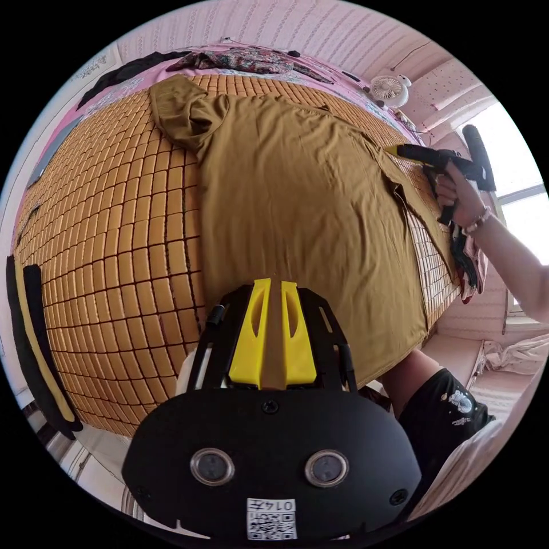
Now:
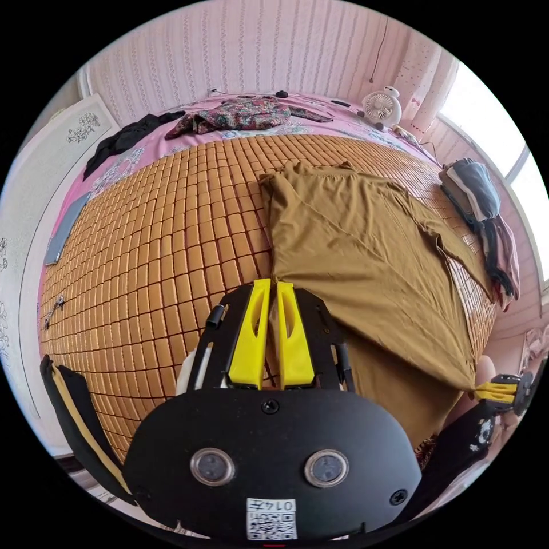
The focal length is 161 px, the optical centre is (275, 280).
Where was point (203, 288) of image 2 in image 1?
[167, 162]
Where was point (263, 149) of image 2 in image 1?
[253, 85]
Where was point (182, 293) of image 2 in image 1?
[149, 166]
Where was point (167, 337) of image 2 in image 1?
[125, 200]
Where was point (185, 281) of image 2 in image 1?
[154, 158]
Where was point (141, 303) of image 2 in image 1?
[111, 178]
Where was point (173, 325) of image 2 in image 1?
[133, 190]
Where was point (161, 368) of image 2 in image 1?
[111, 227]
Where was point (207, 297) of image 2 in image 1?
[168, 168]
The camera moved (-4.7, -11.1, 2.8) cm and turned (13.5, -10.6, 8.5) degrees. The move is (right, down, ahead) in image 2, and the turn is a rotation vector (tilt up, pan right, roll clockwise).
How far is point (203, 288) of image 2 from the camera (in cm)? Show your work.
In image 1: (167, 162)
Lens distortion: too large to triangulate
Depth by eye ≈ 19.2 cm
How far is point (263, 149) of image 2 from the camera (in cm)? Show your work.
In image 1: (253, 85)
Lens distortion: too large to triangulate
Depth by eye ≈ 31.8 cm
